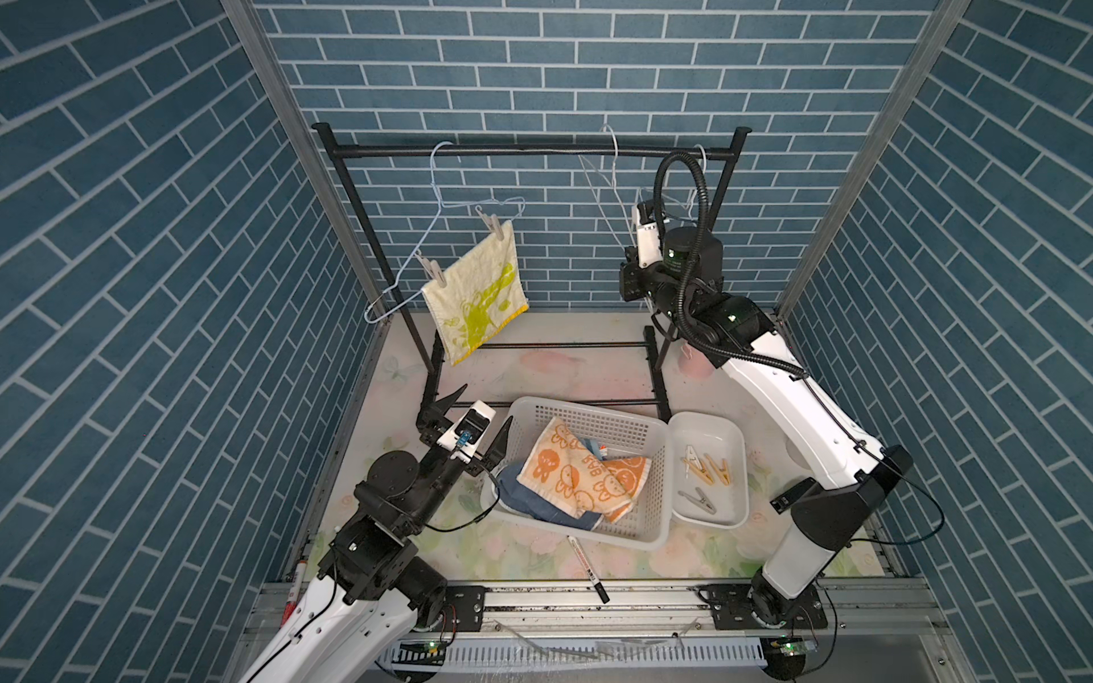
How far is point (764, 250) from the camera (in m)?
1.12
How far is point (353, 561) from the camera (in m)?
0.49
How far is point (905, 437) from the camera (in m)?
0.82
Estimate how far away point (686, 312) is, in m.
0.51
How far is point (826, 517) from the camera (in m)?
0.47
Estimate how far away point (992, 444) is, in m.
0.66
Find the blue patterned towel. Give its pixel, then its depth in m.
(518, 496), 0.818 m
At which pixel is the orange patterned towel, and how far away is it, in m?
(563, 473), 0.824 m
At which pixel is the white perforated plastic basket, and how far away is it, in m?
(628, 433), 0.919 m
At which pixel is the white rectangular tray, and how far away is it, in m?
(709, 485), 0.900 m
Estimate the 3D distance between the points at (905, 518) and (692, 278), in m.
0.74
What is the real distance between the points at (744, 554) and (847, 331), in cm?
57.1
